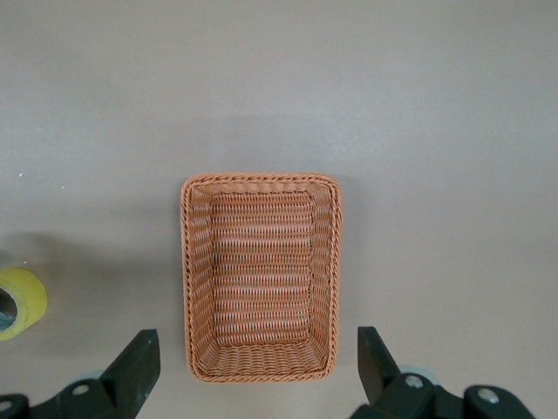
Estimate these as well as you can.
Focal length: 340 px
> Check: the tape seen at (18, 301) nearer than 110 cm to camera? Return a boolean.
True
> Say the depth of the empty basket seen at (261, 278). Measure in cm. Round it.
~58 cm.
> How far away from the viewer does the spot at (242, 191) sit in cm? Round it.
~56 cm.
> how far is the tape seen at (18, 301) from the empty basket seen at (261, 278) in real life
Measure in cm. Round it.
~39 cm.
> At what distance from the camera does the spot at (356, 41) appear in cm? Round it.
~54 cm.
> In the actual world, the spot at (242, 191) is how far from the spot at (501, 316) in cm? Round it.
~52 cm.
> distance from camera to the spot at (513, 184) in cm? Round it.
~58 cm.
